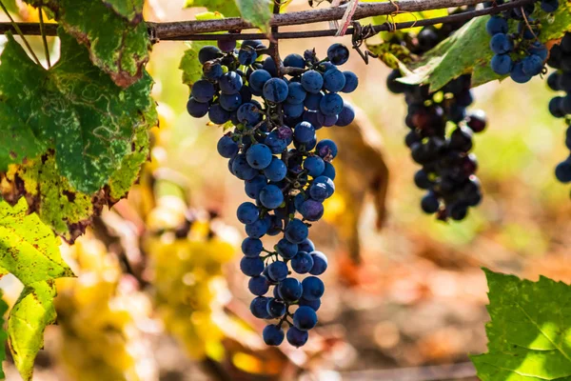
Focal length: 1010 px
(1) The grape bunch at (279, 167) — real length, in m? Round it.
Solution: About 0.17 m.
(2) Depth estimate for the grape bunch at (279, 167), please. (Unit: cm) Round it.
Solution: About 56 cm.
